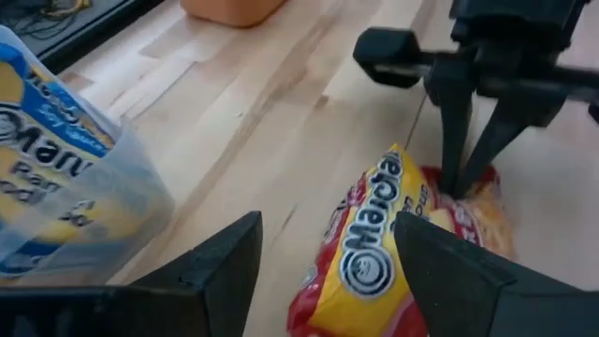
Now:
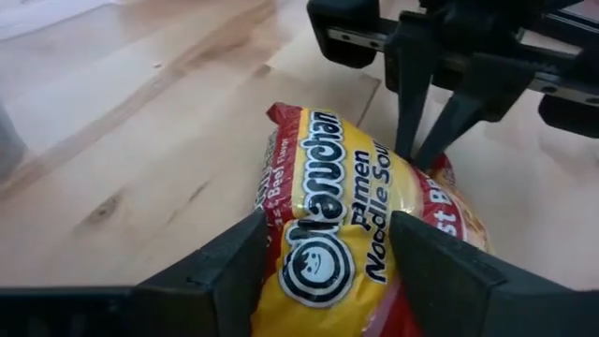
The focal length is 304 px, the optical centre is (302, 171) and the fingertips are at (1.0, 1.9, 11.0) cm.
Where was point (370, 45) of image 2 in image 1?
[414, 74]
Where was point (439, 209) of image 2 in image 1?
[463, 228]
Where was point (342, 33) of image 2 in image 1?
[387, 68]
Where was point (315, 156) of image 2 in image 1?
[376, 193]
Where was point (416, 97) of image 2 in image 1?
[458, 123]
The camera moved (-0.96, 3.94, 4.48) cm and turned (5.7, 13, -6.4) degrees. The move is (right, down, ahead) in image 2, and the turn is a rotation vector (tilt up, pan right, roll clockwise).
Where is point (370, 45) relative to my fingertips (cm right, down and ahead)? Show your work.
Same point in image 1: (414, 74)
Lens distortion: small
Corrected for the turn = (414, 74) rotated by (-5.7, -13, 6.4) degrees = (346, 119)
Parallax in y = 119 - 45 = 74 px
Pixels from centre = 119 - 171 = -52 px
Depth = (focal length * move down - pixels from centre * move ahead) / parallax = (304 * 3.94 - (-52) * 4.48) / 74 = (1197.76 - (-232.96)) / 74 = 1430.72 / 74 = 19.3 cm
Right of the camera = (x - centre x) * depth / focal length = (370 - 302) * 19.3 / 304 = 4.3 cm
Down from the camera = (y - centre y) * depth / focal length = (45 - 171) * 19.3 / 304 = -8.0 cm
Offset = (right, down, depth) - fingertips = (4.3, -8.0, 19.3) - (1.0, 1.9, 11.0) = (3.3, -9.9, 8.3) cm
If I closed now, would that point be between the fingertips? no
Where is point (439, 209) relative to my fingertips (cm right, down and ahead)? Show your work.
Same point in image 1: (463, 228)
Lens distortion: small
Corrected for the turn = (463, 228) rotated by (-5.7, -13, 6.4) degrees = (378, 267)
Parallax in x = 378 - 439 = -61 px
Pixels from centre = 378 - 302 = 76 px
Depth = (focal length * move right - pixels from centre * move ahead) / parallax = (304 * (-0.96) - 76 * 4.48) / (-61) = (-291.84 - 340.48) / (-61) = -632.32 / (-61) = 10.4 cm
Right of the camera = (x - centre x) * depth / focal length = (439 - 302) * 10.4 / 304 = 4.7 cm
Down from the camera = (y - centre y) * depth / focal length = (209 - 171) * 10.4 / 304 = 1.3 cm
Offset = (right, down, depth) - fingertips = (4.7, 1.3, 10.4) - (1.0, 1.9, 11.0) = (3.7, -0.6, -0.6) cm
If I closed now, would that point be between the fingertips? maybe
